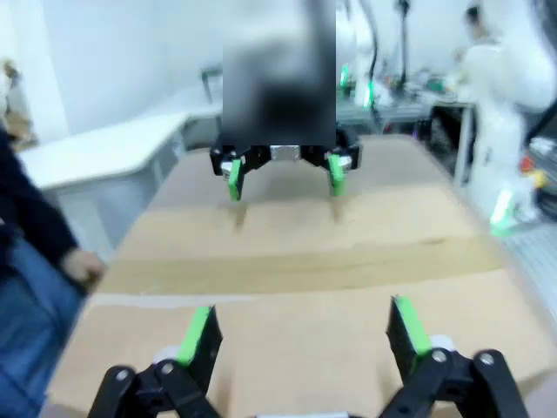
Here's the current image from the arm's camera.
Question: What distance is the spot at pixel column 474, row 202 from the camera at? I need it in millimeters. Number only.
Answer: 652

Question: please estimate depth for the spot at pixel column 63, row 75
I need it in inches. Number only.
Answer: 48.7

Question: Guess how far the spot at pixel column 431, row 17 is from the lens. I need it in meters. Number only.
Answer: 2.567

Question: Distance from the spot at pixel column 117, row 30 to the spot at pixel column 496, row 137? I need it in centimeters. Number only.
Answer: 220.4

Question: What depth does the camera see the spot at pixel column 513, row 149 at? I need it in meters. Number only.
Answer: 0.555

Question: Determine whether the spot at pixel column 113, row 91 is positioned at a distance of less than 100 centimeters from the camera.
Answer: no

